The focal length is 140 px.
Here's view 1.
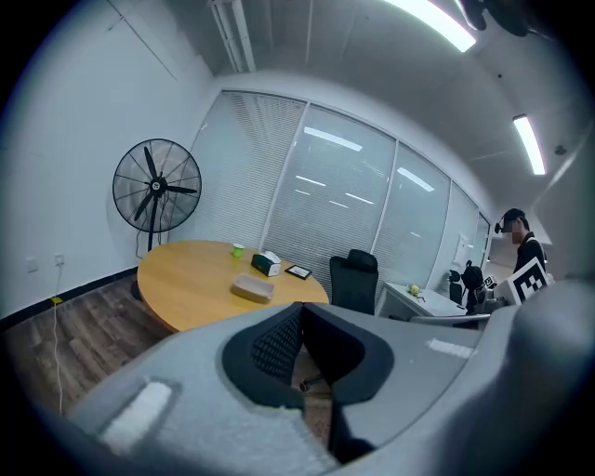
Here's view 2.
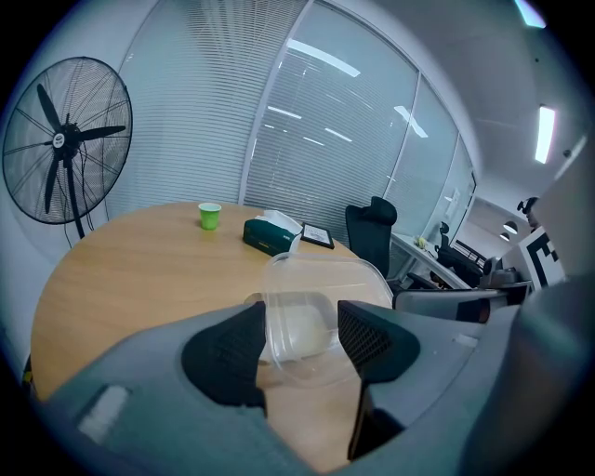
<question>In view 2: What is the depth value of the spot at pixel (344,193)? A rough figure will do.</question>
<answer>I'd say 39 inches.</answer>
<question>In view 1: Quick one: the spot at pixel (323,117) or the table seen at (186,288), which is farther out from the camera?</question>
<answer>I'd go with the spot at pixel (323,117).</answer>
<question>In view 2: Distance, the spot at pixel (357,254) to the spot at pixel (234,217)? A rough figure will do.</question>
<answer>Approximately 30 inches.</answer>
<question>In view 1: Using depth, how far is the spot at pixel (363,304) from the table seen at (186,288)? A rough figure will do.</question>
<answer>It comes to 49 inches.</answer>
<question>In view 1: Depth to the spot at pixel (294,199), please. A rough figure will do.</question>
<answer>Close to 50 inches.</answer>
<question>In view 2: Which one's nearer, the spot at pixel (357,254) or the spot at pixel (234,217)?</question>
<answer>The spot at pixel (234,217) sits closer.</answer>
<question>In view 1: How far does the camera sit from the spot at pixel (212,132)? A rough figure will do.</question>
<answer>It's roughly 44 inches from the lens.</answer>
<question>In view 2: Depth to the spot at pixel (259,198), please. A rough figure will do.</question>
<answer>Estimated at 33 inches.</answer>
